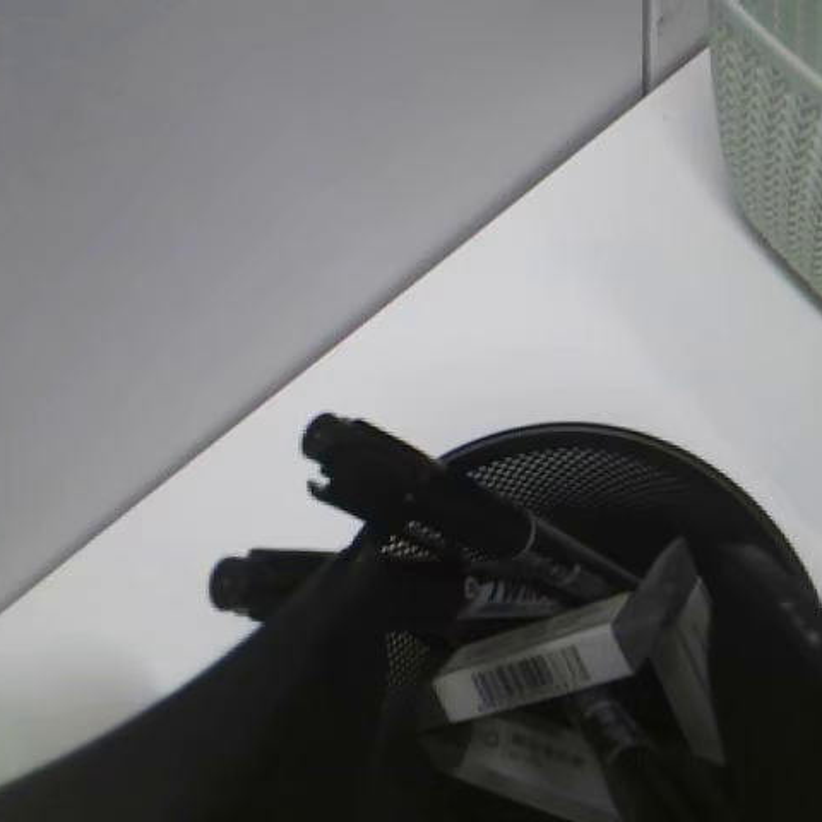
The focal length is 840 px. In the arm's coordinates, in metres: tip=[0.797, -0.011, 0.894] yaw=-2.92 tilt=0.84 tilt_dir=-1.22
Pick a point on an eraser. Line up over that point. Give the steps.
Eraser: pixel (569, 651)
Where the gripper would land: (559, 653)
Gap right in the picture ≈ 0.001 m
Gap up in the picture ≈ 0.001 m
Picture right, in the arm's axes = (cos(yaw), sin(yaw)) = (cos(-2.92), sin(-2.92)) = (-0.976, -0.220)
Picture up, in the arm's axes = (-sin(yaw), cos(yaw)) = (0.220, -0.976)
Move = gap right · picture right + gap up · picture up = 0.001 · (-0.976, -0.220) + 0.001 · (0.220, -0.976) = (-0.001, -0.001) m
New position = tip + move = (0.797, -0.011) + (-0.001, -0.001) = (0.796, -0.012) m
Distance to move = √((-0.001)² + (-0.001)²) = 0.001 m
Lined up to begin with (within 0.02 m)? 0.001 < 0.02, so yes
